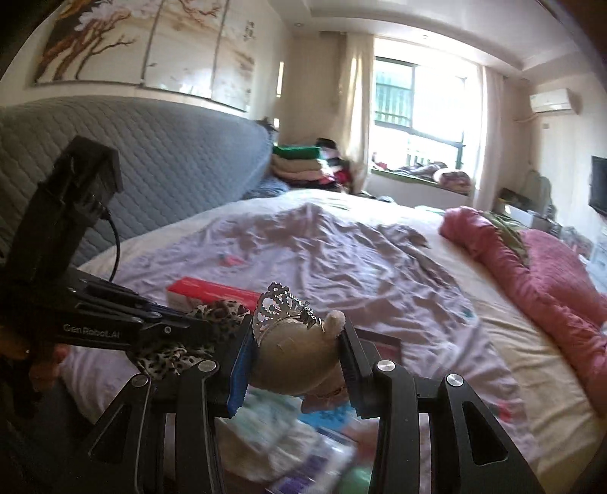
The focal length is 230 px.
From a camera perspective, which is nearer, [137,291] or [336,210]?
[137,291]

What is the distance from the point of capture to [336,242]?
32.39 inches

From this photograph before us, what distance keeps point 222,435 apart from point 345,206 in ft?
4.604

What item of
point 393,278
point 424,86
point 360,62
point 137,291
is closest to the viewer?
point 137,291

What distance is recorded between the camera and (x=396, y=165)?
318.4cm

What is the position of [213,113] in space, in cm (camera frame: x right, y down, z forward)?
(-51.4, -87.8, 113.7)

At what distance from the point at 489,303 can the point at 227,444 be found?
74.8cm

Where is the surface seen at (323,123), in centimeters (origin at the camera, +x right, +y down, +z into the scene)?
(29.8, -168.5, 253.0)

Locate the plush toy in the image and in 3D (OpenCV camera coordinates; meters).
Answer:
(296, 365), at (-0.001, 0.046, 0.096)

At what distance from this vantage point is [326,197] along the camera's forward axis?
162.5 cm

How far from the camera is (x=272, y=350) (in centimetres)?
9.9

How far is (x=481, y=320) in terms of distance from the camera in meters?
0.459

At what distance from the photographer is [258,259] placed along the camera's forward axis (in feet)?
2.184

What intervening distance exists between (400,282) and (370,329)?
0.740 ft

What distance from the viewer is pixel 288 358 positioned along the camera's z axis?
0.096 meters

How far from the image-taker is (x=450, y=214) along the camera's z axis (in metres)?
1.017

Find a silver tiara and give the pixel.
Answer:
(281, 308)

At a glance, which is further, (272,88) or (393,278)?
(272,88)

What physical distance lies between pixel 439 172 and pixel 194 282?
10.563ft
